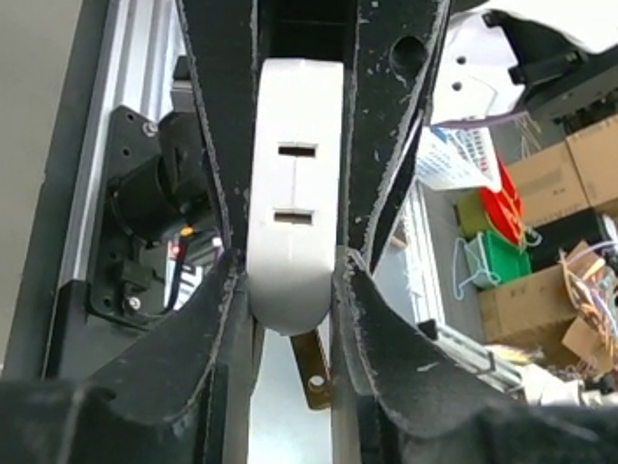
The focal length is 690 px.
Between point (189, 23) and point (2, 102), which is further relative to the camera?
point (2, 102)

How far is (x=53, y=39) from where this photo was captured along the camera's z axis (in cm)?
57.5

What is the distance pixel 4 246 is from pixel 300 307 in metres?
0.399

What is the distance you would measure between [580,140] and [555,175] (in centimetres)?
27.9

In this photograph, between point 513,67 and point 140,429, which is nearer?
point 140,429

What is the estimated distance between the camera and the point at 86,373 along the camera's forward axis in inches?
19.15

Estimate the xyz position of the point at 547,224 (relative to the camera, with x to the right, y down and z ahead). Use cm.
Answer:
(140.8, -4.7, 410.1)

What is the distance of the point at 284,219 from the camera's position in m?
0.129

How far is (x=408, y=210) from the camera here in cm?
102.6

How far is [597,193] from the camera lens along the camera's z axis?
13.256ft

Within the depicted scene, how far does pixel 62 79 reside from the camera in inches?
22.43

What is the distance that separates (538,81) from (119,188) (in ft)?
1.080

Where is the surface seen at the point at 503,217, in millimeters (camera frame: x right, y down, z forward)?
(969, -75, 3457)

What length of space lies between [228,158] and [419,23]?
0.168 ft

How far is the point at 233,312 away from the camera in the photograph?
106 mm

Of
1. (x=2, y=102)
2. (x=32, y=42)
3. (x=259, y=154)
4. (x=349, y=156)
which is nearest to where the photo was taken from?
(x=259, y=154)

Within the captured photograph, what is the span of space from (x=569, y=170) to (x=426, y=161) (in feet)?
11.316

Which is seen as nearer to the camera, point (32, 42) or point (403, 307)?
point (32, 42)

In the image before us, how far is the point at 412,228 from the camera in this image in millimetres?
1012

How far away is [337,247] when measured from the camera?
142 mm

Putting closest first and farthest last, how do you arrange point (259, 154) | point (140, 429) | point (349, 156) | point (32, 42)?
point (140, 429), point (259, 154), point (349, 156), point (32, 42)

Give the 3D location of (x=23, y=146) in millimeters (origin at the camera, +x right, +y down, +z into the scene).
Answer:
(-219, -66, 513)
